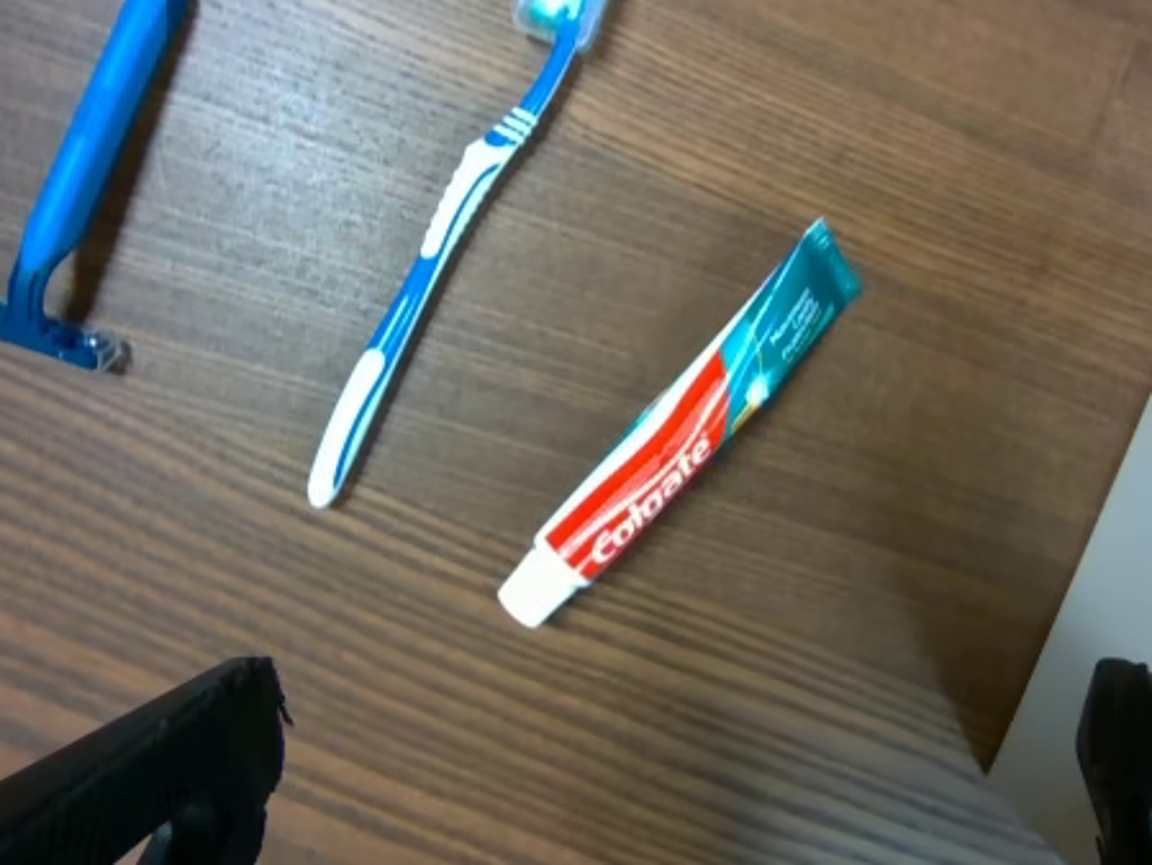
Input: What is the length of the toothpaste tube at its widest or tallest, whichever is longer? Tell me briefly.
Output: The length of the toothpaste tube is about 142 mm.
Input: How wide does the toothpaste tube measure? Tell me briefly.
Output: The toothpaste tube is approximately 23 mm in width.
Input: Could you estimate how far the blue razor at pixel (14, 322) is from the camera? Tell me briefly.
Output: The distance from the camera to the blue razor at pixel (14, 322) is 223 mm.
